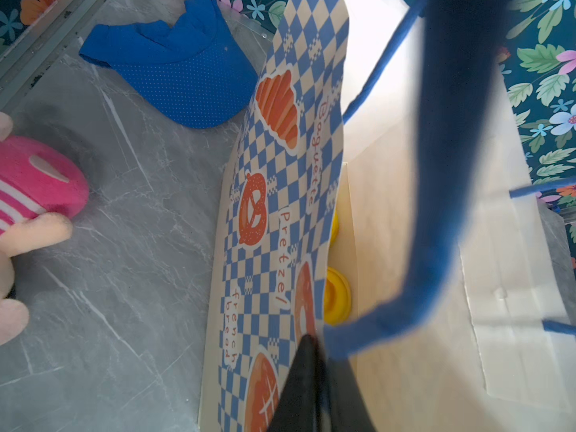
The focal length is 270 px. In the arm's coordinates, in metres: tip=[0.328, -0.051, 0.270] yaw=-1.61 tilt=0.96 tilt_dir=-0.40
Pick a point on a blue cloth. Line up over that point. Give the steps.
Blue cloth: pixel (185, 66)
Going straight down, the gripper lands at: (272, 339)
Error right in the picture ≈ -0.091 m
Error up in the picture ≈ 0.296 m
Picture right, in the arm's axes = (cos(yaw), sin(yaw)) = (cos(-1.61), sin(-1.61)) = (-0.039, -0.999)
Picture up, in the arm's axes = (-sin(yaw), cos(yaw)) = (0.999, -0.039)
Move = error right × picture right + error up × picture up = -0.091 × (-0.039, -0.999) + 0.296 × (0.999, -0.039) = (0.299, 0.079) m
New position = tip + move = (0.328, -0.051) + (0.299, 0.079) = (0.627, 0.028) m
Distance to move = √(0.299² + 0.079²) = 0.309 m
Lined up already (within 0.02 m)? 0.309 ≥ 0.02, so no
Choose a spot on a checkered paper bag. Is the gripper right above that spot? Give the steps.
Checkered paper bag: pixel (283, 170)
Going straight down, the gripper lands at: (272, 339)
Error right in the picture ≈ -0.009 m, after correcting for the viewing angle (in raw pixels, the point is right of the landing spot)
Error up in the picture ≈ 0.080 m
Picture right, in the arm's axes = (cos(yaw), sin(yaw)) = (cos(-1.61), sin(-1.61)) = (-0.039, -0.999)
Picture up, in the arm's axes = (-sin(yaw), cos(yaw)) = (0.999, -0.039)
Move = error right × picture right + error up × picture up = -0.009 × (-0.039, -0.999) + 0.080 × (0.999, -0.039) = (0.080, 0.006) m
New position = tip + move = (0.328, -0.051) + (0.080, 0.006) = (0.408, -0.045) m
Distance to move = √(0.080² + 0.006²) = 0.080 m
Lined up (within 0.02 m)? 0.080 ≥ 0.02, so no
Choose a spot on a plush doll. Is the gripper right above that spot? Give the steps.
Plush doll: pixel (22, 188)
Going straight down, the gripper lands at: (272, 339)
Error right in the picture ≈ -0.177 m
Error up in the picture ≈ 0.103 m
Picture right, in the arm's axes = (cos(yaw), sin(yaw)) = (cos(-1.61), sin(-1.61)) = (-0.039, -0.999)
Picture up, in the arm's axes = (-sin(yaw), cos(yaw)) = (0.999, -0.039)
Move = error right × picture right + error up × picture up = -0.177 × (-0.039, -0.999) + 0.103 × (0.999, -0.039) = (0.110, 0.173) m
New position = tip + move = (0.328, -0.051) + (0.110, 0.173) = (0.438, 0.122) m
Distance to move = √(0.110² + 0.173²) = 0.205 m
Lined up (within 0.02 m)? 0.205 ≥ 0.02, so no
